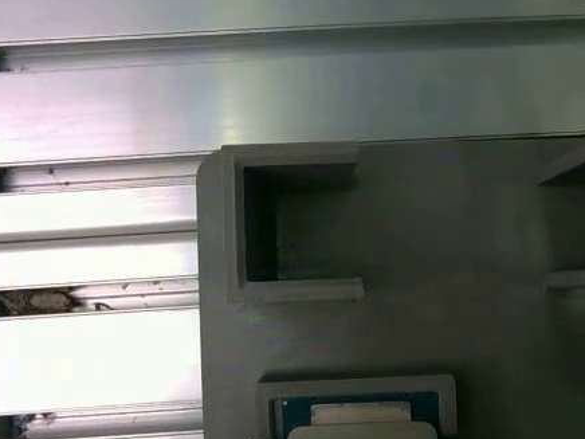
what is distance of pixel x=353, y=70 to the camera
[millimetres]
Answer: Approximately 177 millimetres.
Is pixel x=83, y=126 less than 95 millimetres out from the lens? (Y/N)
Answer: N.
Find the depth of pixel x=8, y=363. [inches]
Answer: Approximately 6.8 inches.
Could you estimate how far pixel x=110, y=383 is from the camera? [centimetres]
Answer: Approximately 17.1 centimetres.
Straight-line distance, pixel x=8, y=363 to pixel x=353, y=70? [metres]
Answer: Approximately 0.146 metres.
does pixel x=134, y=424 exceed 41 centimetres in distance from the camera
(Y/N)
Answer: N.
